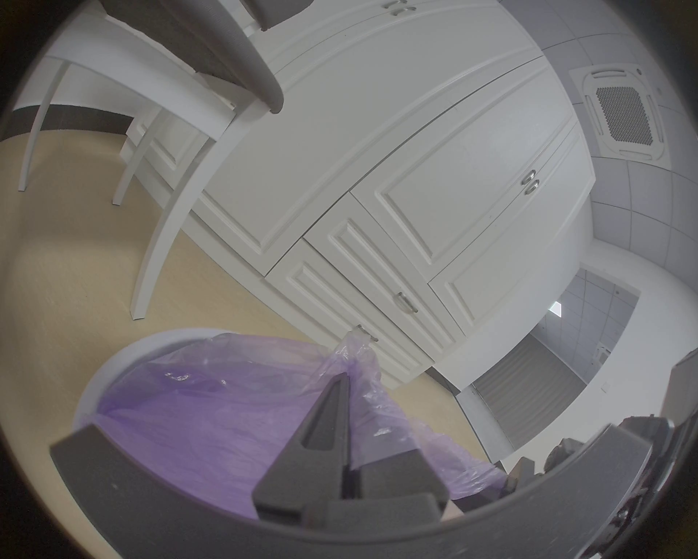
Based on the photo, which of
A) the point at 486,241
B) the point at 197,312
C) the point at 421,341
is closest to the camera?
the point at 197,312

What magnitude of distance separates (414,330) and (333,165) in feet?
2.06

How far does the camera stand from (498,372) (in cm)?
474.8

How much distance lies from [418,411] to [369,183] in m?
1.15

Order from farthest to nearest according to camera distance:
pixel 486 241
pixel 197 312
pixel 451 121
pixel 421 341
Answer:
pixel 421 341, pixel 486 241, pixel 451 121, pixel 197 312

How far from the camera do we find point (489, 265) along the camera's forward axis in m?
0.62

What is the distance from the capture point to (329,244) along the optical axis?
535mm

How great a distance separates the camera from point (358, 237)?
53.5 cm

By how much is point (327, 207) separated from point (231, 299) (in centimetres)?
38.0

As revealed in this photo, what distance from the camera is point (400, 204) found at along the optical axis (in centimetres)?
51.2

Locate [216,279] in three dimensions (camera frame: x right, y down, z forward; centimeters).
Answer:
(-39.3, -0.3, 49.3)

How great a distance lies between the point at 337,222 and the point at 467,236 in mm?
439

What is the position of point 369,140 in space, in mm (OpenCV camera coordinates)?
(57, -377, 434)

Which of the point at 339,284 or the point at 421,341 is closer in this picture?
the point at 339,284

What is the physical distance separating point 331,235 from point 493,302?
74.1cm

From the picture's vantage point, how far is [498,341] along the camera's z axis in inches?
63.12

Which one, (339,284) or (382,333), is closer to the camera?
(339,284)

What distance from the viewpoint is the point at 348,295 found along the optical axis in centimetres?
60.8

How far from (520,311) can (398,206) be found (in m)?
1.94

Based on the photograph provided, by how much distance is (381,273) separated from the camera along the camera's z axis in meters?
0.58

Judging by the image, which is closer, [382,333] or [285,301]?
[285,301]

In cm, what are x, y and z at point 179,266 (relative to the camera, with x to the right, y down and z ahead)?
(-45.0, -3.7, 39.4)

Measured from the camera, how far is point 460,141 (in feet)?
1.46
